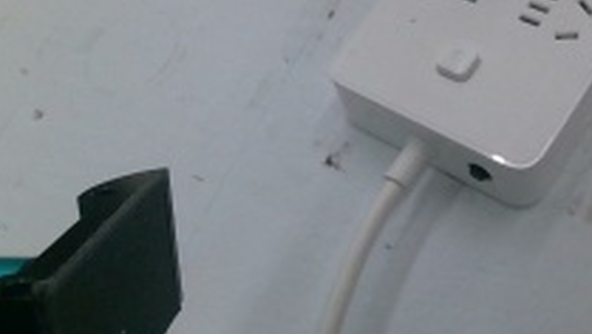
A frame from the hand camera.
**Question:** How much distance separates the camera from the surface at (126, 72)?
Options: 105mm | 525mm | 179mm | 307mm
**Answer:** 307mm

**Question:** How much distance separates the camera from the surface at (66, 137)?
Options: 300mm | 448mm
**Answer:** 300mm

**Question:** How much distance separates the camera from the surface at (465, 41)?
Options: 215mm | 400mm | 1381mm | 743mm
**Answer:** 215mm

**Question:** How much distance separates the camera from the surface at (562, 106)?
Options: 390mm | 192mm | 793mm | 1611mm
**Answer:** 192mm

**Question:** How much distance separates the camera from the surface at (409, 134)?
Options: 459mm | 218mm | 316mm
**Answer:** 218mm

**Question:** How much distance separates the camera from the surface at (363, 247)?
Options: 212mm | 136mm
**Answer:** 212mm

